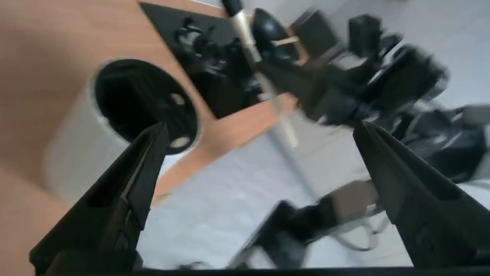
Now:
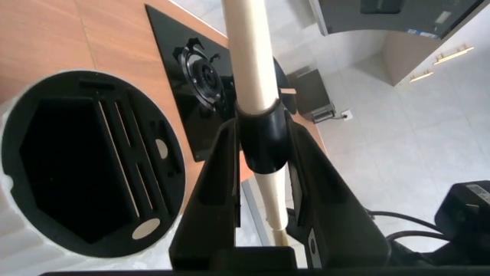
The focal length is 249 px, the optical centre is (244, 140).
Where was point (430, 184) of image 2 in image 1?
[467, 94]
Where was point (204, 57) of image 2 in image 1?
[200, 32]
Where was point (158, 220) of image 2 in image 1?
[186, 138]
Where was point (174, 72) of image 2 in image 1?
[180, 53]
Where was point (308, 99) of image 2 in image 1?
[317, 43]
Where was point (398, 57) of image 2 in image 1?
out of view
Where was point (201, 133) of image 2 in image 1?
[216, 97]
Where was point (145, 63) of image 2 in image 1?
[154, 51]
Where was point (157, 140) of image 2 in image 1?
[173, 94]
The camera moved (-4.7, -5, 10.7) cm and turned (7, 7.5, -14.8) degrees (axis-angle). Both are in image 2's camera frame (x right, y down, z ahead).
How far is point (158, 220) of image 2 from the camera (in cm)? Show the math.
Match in image 1: (186, 138)
Lens distortion: small
Without the rotation = (186, 138) rotated by (-7, -7.5, 14.8) degrees = (149, 149)
Shift in y = 149 - 220 = -71 px
Pixels from centre = 149 - 140 = 9 px
Depth = (focal length * move down - pixels from centre * move ahead) / shift = (249 * (-5) - 9 * 10.7) / (-71) = (-1245 - 96.3) / (-71) = -1341.3 / (-71) = 18.9 cm
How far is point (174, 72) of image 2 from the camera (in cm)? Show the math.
Match in image 1: (180, 53)
Lens distortion: small
Without the rotation = (180, 53) rotated by (-7, -7.5, 14.8) degrees = (168, 66)
Shift in x = 168 - 174 = -6 px, too small to triangulate
Estimated depth: about 58.7 cm
